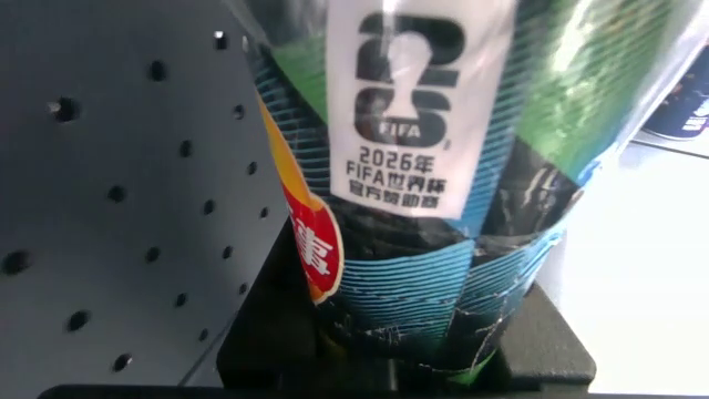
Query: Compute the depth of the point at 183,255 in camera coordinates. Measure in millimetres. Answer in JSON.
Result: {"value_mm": 121}
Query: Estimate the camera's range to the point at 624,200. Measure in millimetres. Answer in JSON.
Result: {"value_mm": 342}
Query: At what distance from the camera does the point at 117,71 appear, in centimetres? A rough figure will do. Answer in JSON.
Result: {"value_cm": 8}
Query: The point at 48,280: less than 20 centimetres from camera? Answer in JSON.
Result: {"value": true}
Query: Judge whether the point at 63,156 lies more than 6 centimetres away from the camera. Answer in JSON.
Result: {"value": true}
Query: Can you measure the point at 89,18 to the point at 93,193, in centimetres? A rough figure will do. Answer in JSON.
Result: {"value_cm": 4}
